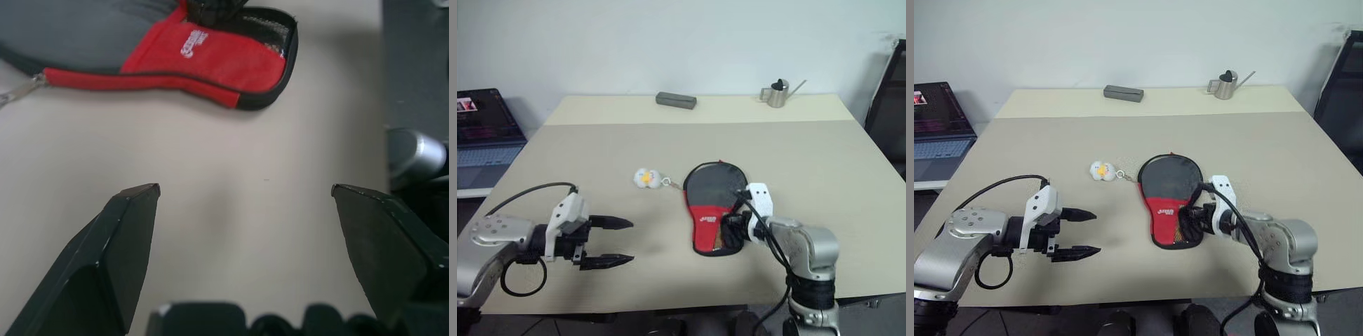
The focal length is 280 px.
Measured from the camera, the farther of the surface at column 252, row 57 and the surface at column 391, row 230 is the surface at column 252, row 57.
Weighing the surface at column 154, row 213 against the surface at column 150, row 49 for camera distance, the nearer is the surface at column 154, row 213.
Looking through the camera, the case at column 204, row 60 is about 20.4 cm away.
